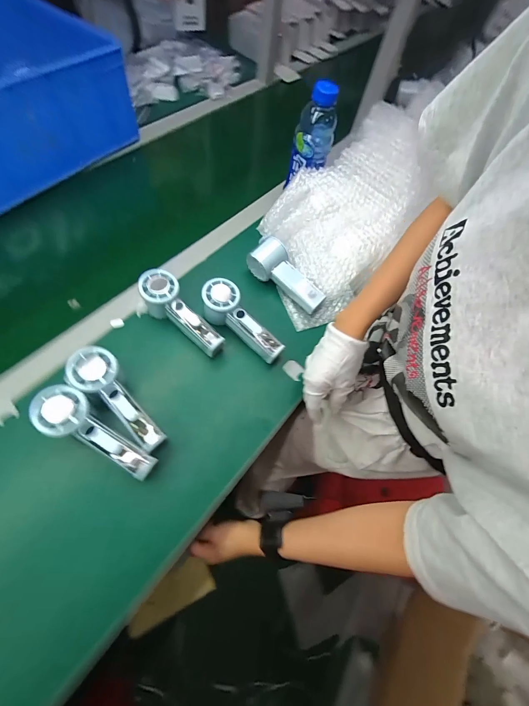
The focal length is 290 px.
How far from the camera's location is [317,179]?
0.548 m

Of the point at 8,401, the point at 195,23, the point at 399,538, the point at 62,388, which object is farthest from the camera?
the point at 195,23

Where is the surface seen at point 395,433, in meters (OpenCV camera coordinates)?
(0.177, 0.108, 0.397)

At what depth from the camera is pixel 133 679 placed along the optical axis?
78.9cm

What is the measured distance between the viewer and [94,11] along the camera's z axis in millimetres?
779

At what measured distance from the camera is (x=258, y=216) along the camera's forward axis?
617 millimetres

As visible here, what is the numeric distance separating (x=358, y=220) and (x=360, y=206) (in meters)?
0.035

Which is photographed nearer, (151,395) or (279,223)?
(151,395)

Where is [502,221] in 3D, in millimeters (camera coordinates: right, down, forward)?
(157, -86, 194)

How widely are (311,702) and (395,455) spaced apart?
95.3cm

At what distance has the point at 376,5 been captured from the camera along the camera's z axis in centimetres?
108.7

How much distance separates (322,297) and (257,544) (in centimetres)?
38.9

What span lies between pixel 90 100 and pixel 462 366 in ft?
2.595

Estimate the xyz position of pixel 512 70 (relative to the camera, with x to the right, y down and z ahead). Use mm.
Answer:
(180, -205, 214)

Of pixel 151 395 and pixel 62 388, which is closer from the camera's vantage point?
pixel 62 388

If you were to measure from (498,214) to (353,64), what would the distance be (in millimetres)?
1442

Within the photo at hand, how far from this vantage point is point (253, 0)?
0.886m

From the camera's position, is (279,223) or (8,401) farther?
(279,223)

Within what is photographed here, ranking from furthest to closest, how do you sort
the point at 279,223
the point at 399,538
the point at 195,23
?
the point at 195,23
the point at 279,223
the point at 399,538

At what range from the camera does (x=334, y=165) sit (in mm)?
561

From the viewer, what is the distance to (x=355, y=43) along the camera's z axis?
1123 mm

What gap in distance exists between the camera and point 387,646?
2.696 ft

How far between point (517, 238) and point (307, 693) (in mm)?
1242
